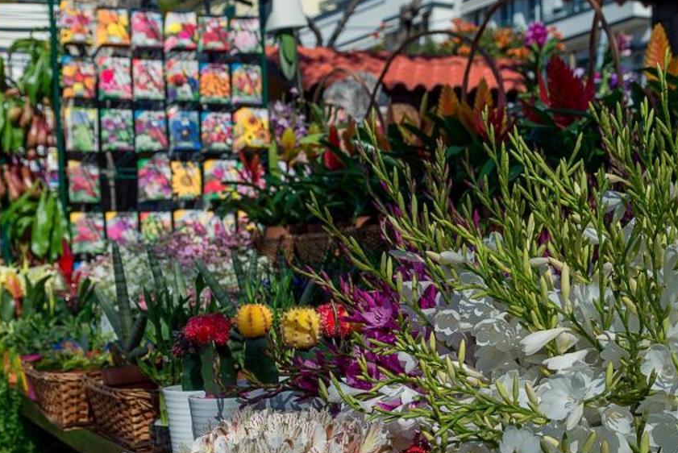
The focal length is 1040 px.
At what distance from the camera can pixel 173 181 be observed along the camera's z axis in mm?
7319

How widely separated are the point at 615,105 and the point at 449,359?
0.86 metres

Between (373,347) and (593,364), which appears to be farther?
(373,347)

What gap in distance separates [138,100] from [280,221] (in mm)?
3877

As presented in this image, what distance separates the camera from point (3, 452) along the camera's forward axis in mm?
4309

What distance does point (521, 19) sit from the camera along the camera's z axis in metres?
24.4

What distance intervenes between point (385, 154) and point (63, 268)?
3.34 meters

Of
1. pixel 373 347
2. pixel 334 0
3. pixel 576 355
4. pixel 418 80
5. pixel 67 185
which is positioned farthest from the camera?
pixel 334 0

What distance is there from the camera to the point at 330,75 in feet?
15.6

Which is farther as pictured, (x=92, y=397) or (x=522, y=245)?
(x=92, y=397)

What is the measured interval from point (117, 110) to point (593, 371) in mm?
6291

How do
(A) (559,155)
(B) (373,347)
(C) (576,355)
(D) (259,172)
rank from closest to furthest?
1. (C) (576,355)
2. (B) (373,347)
3. (A) (559,155)
4. (D) (259,172)

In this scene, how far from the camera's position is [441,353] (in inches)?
56.6

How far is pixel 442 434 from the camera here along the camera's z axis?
50.5 inches

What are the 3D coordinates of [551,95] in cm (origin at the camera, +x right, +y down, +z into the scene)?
(53, -32, 258)

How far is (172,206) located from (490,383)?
6323 millimetres

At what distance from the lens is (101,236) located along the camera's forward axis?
713 centimetres

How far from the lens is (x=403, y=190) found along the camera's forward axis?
2.80m

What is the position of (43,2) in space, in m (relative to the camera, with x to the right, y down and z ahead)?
(-2.58, -1.94, 9.66)

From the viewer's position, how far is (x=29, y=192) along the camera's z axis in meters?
7.40

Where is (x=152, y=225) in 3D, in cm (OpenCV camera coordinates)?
(-112, 0, 648)

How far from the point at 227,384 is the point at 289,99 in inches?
238

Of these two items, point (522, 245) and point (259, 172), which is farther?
point (259, 172)
